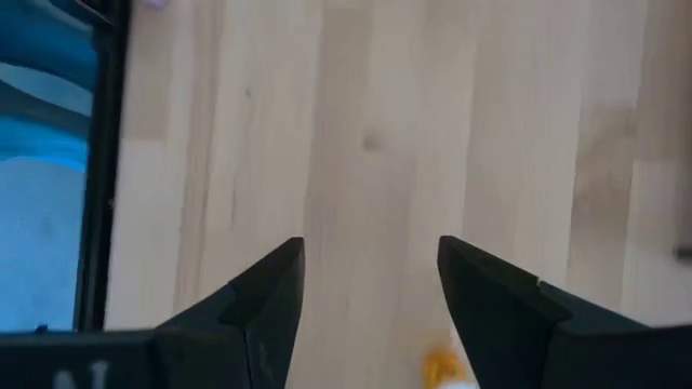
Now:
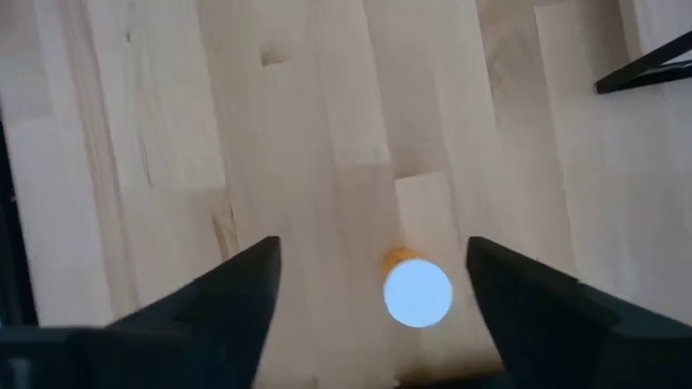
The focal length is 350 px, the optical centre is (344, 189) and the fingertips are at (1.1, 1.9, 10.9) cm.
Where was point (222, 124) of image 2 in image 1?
[310, 193]
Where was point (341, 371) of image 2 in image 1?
out of view
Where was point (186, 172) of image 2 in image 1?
[267, 226]
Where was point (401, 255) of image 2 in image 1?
[444, 363]
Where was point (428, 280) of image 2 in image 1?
out of view
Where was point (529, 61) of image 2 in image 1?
[615, 209]
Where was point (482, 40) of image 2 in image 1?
[574, 181]
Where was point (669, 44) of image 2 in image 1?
out of view
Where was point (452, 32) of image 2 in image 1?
[548, 164]
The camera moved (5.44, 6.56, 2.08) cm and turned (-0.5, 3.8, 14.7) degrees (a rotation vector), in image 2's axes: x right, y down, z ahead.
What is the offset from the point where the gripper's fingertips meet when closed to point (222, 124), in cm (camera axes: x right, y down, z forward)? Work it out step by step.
Same point in image 1: (310, 193)
Lens distortion: small
Corrected for the turn = (310, 193) rotated by (0.5, -3.8, -14.7) degrees = (288, 202)
Parallax in y = 202 - 124 = 78 px
Pixels from centre = 202 - 189 = 13 px
Depth = (focal length · move down - pixels from centre · move ahead) / parallax = (350 · 6.56 - 13 · 2.08) / 78 = (2296 - 27.04) / 78 = 2268.96 / 78 = 29.1 cm
Right of the camera = (x - centre x) · depth / focal length = (222 - 344) · 29.1 / 350 = -10.1 cm
Down from the camera = (y - centre y) · depth / focal length = (124 - 189) · 29.1 / 350 = -5.4 cm
Offset = (right, down, depth) - fingertips = (-10.1, -5.4, 29.1) - (1.1, 1.9, 10.9) = (-11.2, -7.3, 18.2) cm
Between the fingers? no
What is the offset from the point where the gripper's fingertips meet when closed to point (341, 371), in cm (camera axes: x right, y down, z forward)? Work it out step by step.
Same point in image 1: out of view, so can't triangulate
Depth by eye ≈ 29.5 cm
Right of the camera ≈ -0.3 cm
Down from the camera ≈ 15.5 cm
Offset = (right, down, depth) - fingertips = (-0.3, 15.5, 29.5) - (1.1, 1.9, 10.9) = (-1.4, 13.6, 18.6) cm
Between the fingers? no
